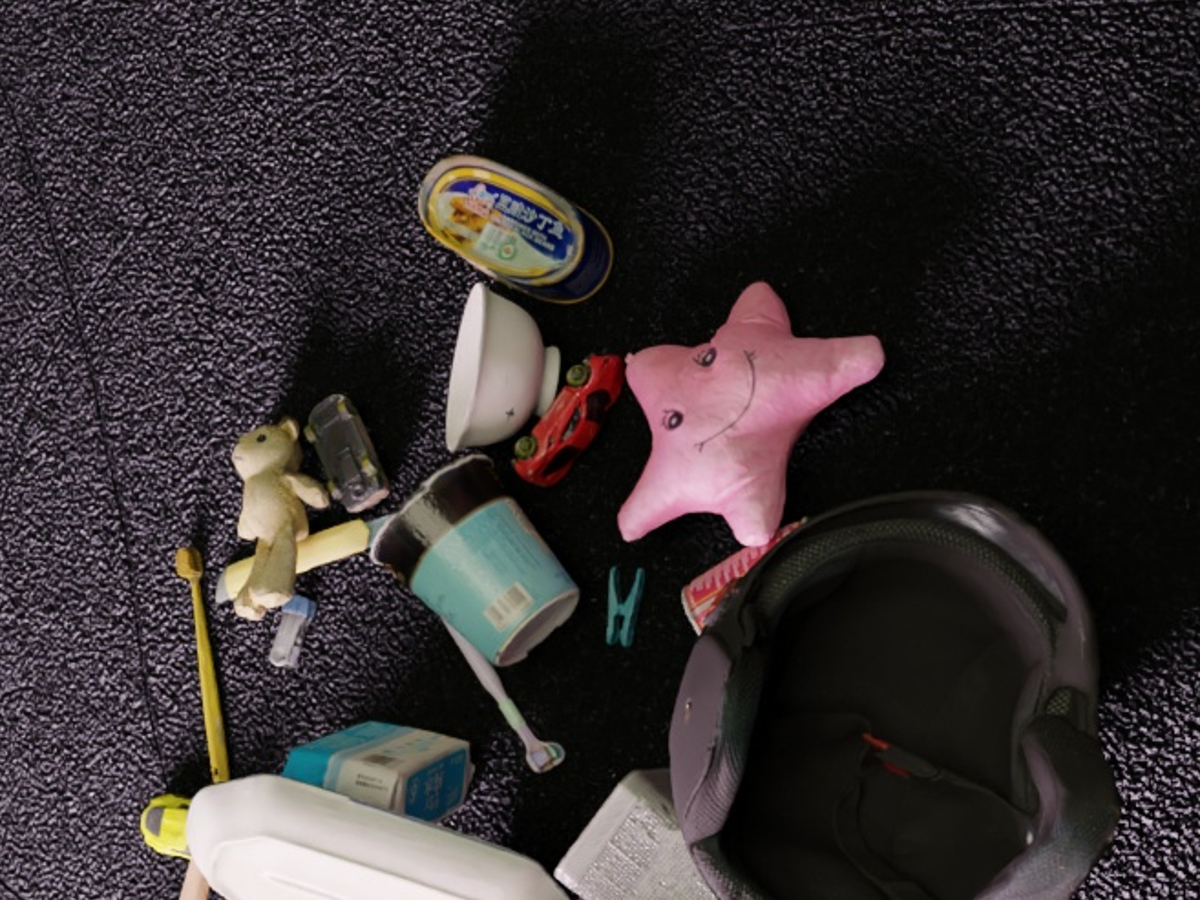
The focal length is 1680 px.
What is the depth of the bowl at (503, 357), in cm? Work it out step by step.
Edge pixels: (487, 284), (457, 452)
True size across the line of sight ≈ 12.0 cm
Size in the image = √((487 − 457)² + (452 − 284)²) = 171 px
Depth = focal length × true size ÷ size in the image = 1680 × 12.0 ÷ 171 = 117.9 cm
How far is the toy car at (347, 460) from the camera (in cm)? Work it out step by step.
Edge pixels: (322, 399), (371, 508)
True size across the line of sight ≈ 9.0 cm
Size in the image = √((371 − 322)² + (508 − 399)²) = 120 px
Depth = focal length × true size ÷ size in the image = 1680 × 9.0 ÷ 120 = 126.0 cm
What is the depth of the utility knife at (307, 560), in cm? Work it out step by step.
Edge pixels: (213, 588), (385, 523)
True size across the line of sight ≈ 14.0 cm
Size in the image = √((385 − 213)² + (588 − 523)²) = 184 px
Depth = focal length × true size ÷ size in the image = 1680 × 14.0 ÷ 184 = 127.8 cm
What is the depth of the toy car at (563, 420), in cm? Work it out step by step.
Edge pixels: (617, 354), (526, 481)
True size across the line of sight ≈ 10.9 cm
Size in the image = √((617 − 526)² + (481 − 354)²) = 156 px
Depth = focal length × true size ÷ size in the image = 1680 × 10.9 ÷ 156 = 117.4 cm
